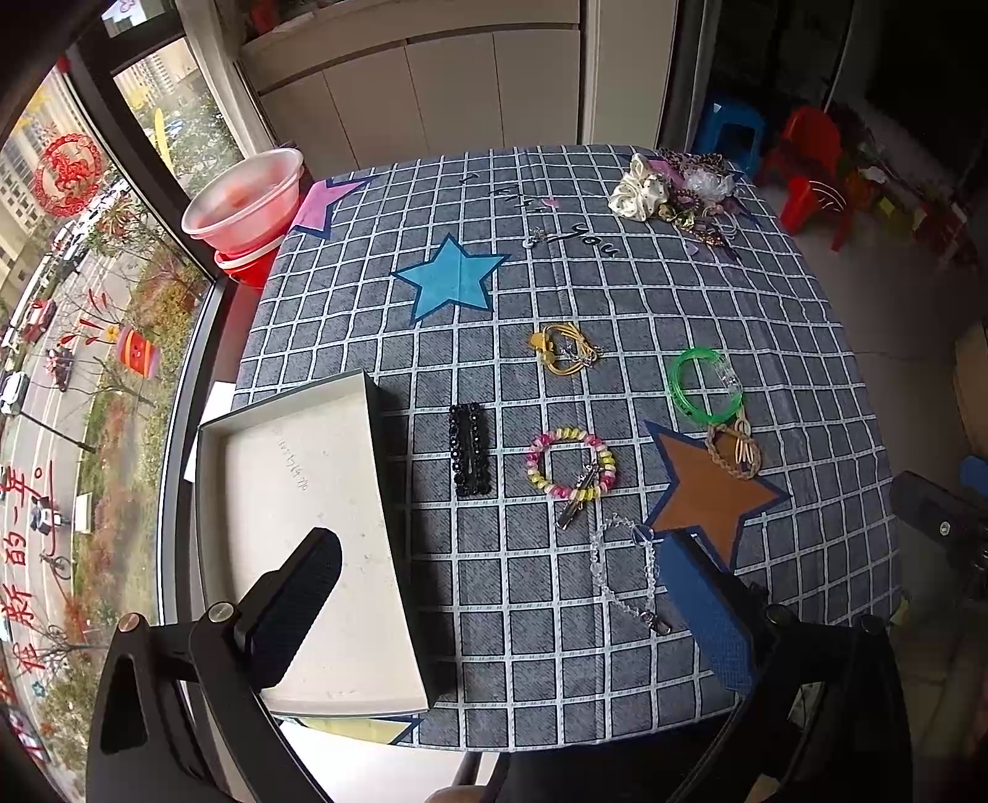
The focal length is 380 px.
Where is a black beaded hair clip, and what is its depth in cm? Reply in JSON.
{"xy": [468, 430], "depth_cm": 33.1}
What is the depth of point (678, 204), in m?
0.410
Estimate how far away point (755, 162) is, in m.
1.046
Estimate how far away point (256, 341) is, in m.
0.395
